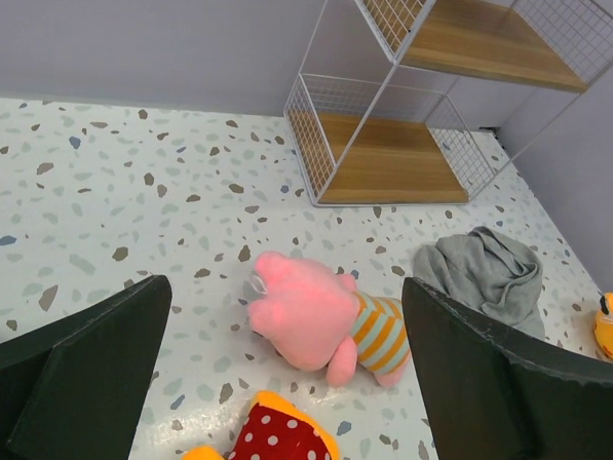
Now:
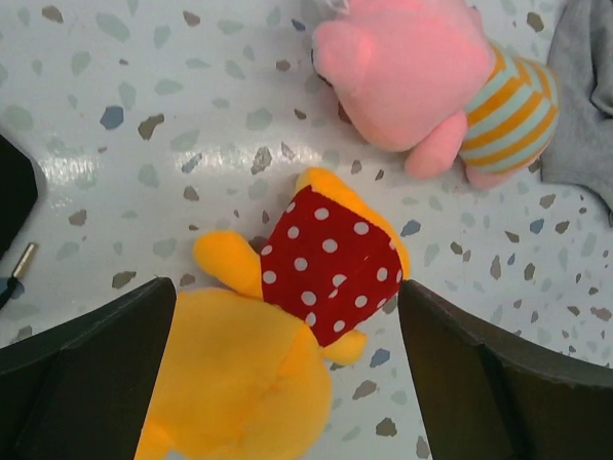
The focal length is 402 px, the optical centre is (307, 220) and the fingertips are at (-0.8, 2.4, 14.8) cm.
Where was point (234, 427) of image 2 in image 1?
out of view
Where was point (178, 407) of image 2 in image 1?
out of view
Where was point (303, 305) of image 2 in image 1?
out of view
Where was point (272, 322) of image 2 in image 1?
out of view
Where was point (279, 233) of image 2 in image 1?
[240, 440]
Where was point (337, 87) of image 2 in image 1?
[265, 336]
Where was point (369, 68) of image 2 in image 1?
[281, 322]
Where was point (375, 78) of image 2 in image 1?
[286, 327]
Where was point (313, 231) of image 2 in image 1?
[261, 432]
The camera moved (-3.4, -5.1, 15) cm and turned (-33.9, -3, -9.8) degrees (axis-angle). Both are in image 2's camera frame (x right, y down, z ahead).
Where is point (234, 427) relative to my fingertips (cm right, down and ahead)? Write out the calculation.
Same point in image 1: out of view, so can't triangulate
Estimated depth ≈ 18.8 cm
Right of the camera = (x - centre x) · depth / focal length = (234 - 307) · 18.8 / 402 = -3.4 cm
Down from the camera = (y - centre y) · depth / focal length = (427 - 220) · 18.8 / 402 = 9.7 cm
From the fingertips = (right, down, depth) - fingertips = (-3.4, 9.7, 18.8) - (-0.8, 2.4, 14.8) = (-2.6, 7.3, 4.0) cm
Would the fingertips close on that exact spot? no
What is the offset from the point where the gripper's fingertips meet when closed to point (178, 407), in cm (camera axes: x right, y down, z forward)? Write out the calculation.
Same point in image 1: out of view, so can't triangulate
Estimated depth ≈ 18.5 cm
Right of the camera = (x - centre x) · depth / focal length = (178 - 307) · 18.5 / 402 = -5.9 cm
Down from the camera = (y - centre y) · depth / focal length = (407 - 220) · 18.5 / 402 = 8.6 cm
From the fingertips = (right, down, depth) - fingertips = (-5.9, 8.6, 18.5) - (-0.8, 2.4, 14.8) = (-5.1, 6.2, 3.7) cm
Would the fingertips close on that exact spot? no
